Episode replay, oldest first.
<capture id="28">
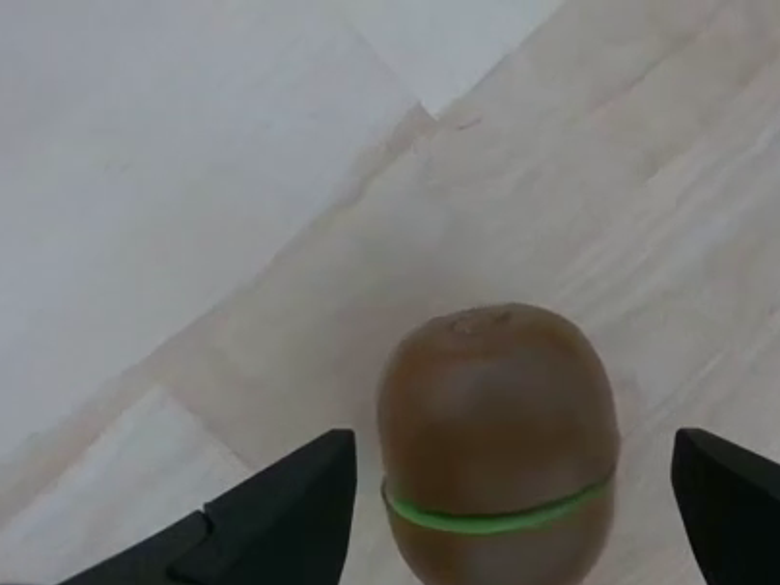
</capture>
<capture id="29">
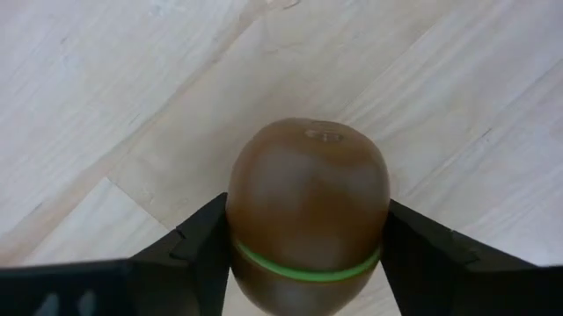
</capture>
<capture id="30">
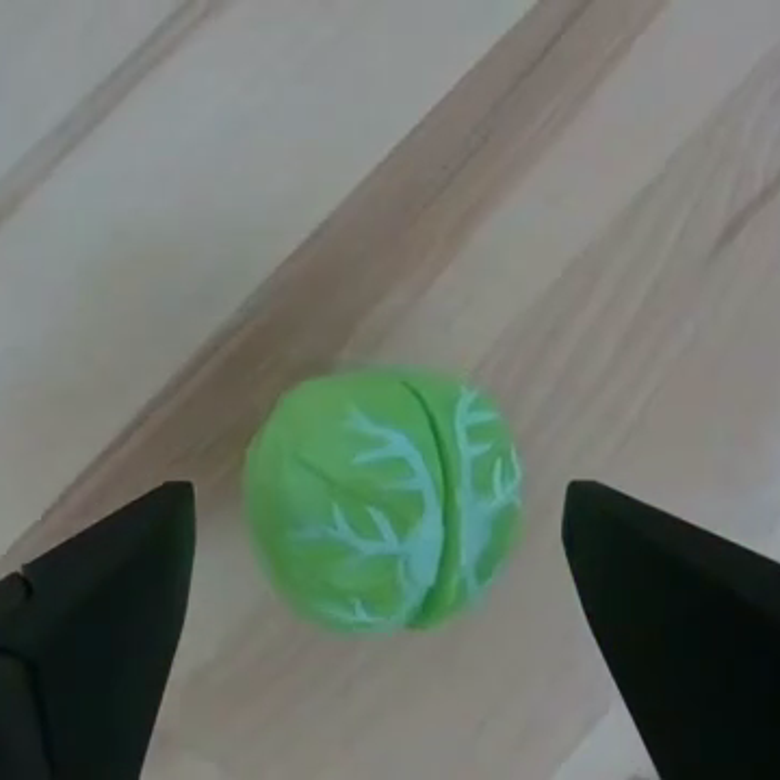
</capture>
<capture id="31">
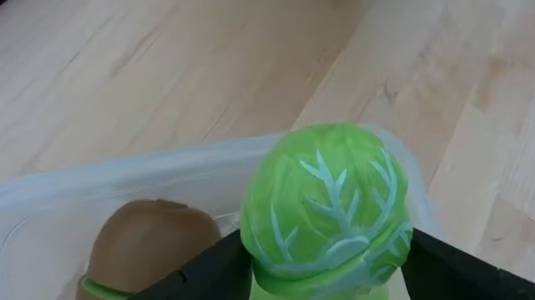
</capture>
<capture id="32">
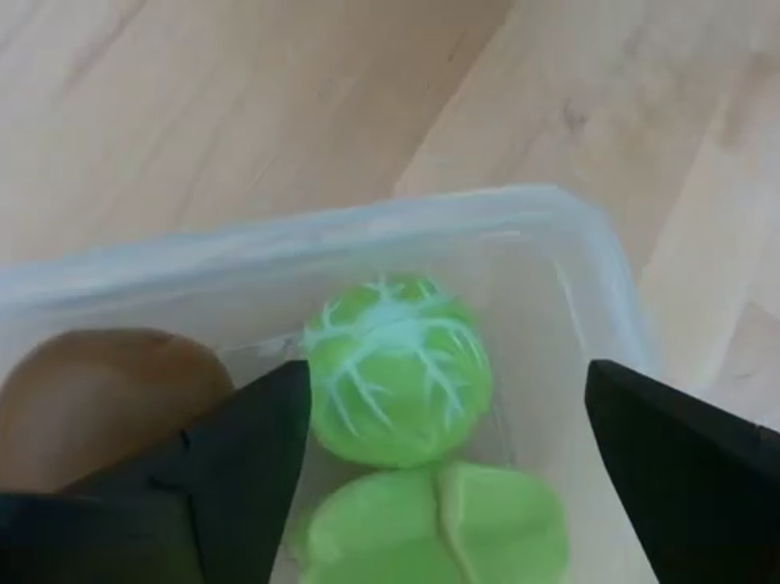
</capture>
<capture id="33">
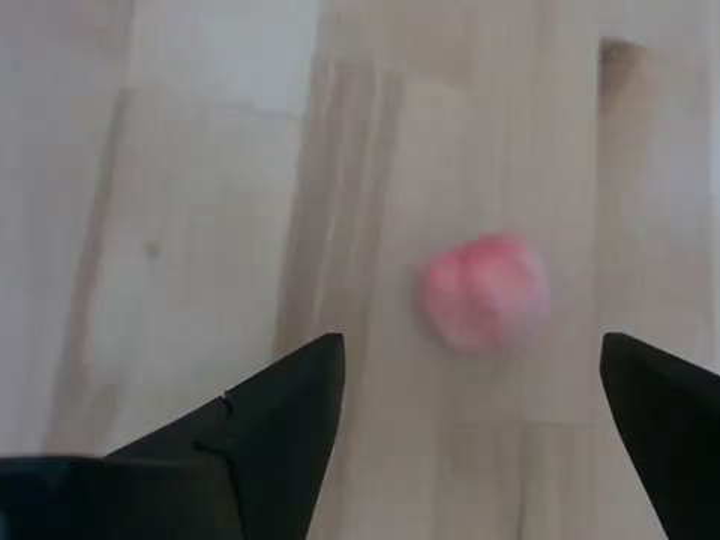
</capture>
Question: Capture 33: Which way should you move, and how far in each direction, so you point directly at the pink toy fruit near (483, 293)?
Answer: Right by 0.2 cm; up by 0.9 cm.

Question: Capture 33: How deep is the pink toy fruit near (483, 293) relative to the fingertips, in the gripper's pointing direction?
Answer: 1.7 cm.

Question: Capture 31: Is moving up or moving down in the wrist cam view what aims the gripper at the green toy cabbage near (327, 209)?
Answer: Up.

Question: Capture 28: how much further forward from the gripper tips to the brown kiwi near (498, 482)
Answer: 0.5 cm.

